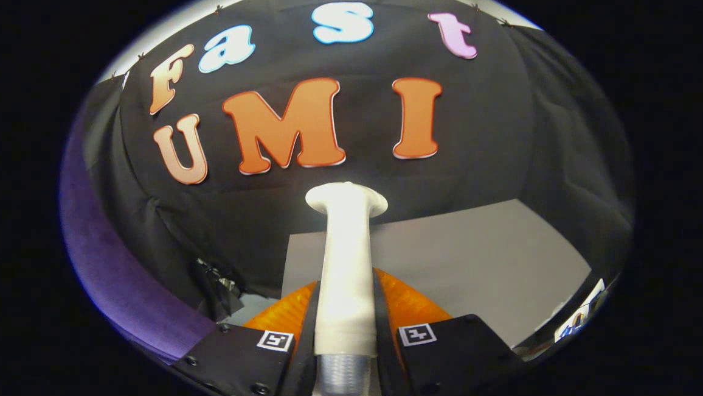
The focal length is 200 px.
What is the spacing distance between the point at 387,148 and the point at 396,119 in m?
0.119

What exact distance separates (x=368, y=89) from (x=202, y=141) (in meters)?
0.611

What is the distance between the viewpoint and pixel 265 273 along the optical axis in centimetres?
99.4

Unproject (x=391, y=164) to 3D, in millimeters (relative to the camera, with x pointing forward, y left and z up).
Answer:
(684, -143, 134)

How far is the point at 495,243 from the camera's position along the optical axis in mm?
281

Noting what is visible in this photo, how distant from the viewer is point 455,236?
1.040ft

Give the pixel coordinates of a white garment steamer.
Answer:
(346, 262)

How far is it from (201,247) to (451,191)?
1319 mm

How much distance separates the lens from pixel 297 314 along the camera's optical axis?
0.087 m

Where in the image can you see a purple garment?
(117, 279)

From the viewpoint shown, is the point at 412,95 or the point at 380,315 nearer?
the point at 380,315

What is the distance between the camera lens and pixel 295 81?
1.612 ft

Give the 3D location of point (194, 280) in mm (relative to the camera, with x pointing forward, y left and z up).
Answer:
(816, 942, -563)

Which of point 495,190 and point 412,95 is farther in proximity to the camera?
point 495,190

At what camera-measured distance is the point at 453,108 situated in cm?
56.9

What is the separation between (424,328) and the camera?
0.209 ft

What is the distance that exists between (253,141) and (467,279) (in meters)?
0.693

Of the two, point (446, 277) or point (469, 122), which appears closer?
point (446, 277)

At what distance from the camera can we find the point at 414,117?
1.943 ft
